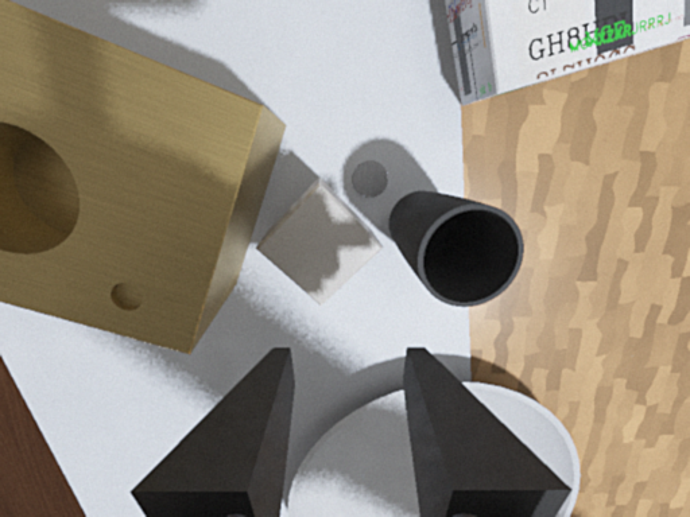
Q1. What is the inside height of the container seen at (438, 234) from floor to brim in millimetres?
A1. 66

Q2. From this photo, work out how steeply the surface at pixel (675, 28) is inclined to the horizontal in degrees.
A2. 0

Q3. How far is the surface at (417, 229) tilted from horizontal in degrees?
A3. 90

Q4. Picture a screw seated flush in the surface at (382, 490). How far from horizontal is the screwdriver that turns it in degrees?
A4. 90

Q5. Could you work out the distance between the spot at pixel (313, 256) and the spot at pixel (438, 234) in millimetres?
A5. 80

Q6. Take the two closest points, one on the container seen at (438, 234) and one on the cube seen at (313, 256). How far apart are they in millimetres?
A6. 8

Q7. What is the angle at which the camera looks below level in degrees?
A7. 72

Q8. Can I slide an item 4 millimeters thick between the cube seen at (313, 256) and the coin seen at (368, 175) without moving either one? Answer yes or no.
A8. Yes.

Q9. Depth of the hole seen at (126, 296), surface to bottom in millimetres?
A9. 3

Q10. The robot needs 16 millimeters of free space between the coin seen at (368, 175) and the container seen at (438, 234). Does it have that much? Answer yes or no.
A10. No.

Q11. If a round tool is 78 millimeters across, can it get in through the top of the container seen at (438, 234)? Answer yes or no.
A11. No.

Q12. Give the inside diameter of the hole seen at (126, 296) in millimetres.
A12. 11

